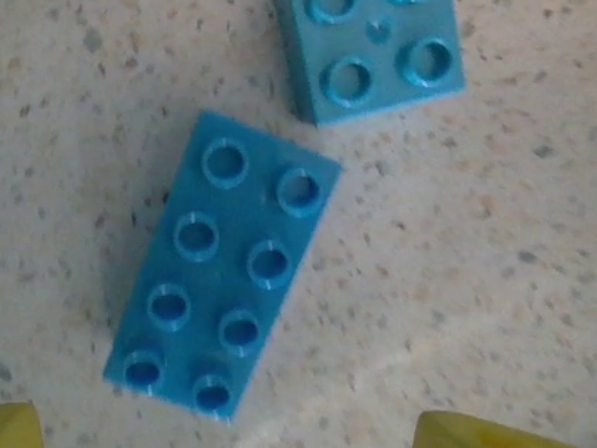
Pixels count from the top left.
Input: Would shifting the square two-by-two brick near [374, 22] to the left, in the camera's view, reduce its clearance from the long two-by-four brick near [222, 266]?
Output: Yes.
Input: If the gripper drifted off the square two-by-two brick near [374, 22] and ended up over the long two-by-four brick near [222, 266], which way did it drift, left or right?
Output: Left.
